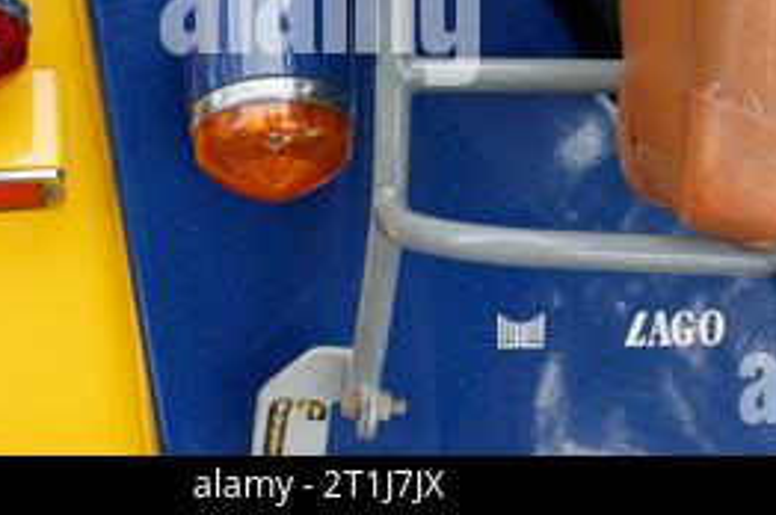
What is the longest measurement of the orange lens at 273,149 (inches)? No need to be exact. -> 3 in
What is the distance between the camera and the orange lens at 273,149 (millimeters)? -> 1115 mm
